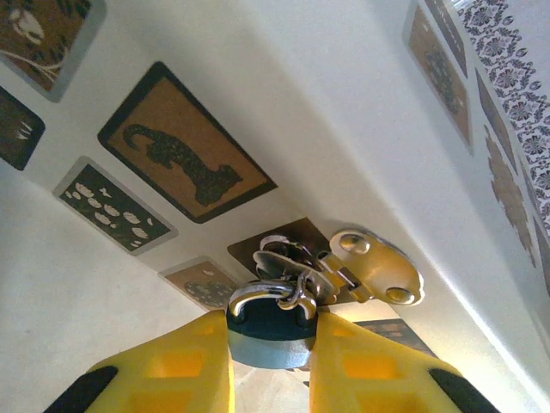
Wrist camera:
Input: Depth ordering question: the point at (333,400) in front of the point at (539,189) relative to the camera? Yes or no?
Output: yes
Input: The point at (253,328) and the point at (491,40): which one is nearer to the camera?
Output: the point at (253,328)
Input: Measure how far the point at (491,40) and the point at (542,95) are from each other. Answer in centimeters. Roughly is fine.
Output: about 13 centimetres
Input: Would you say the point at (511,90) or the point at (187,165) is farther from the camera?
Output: the point at (511,90)
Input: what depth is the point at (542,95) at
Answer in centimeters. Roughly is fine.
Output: about 52 centimetres
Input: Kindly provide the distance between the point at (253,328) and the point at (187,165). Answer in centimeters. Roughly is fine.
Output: about 5 centimetres
